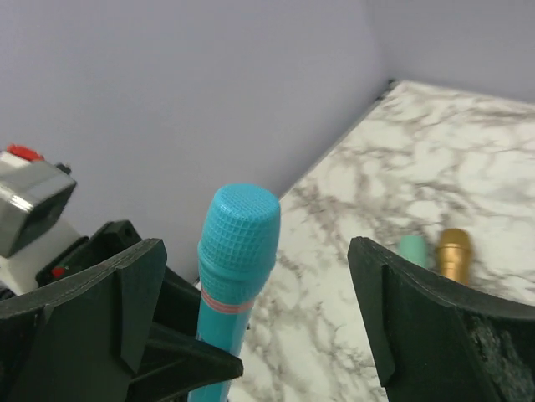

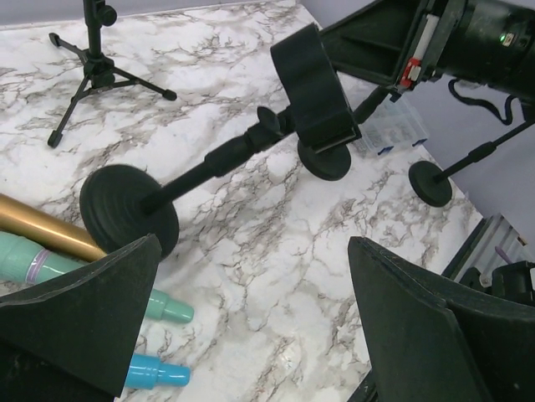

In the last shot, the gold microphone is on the left.
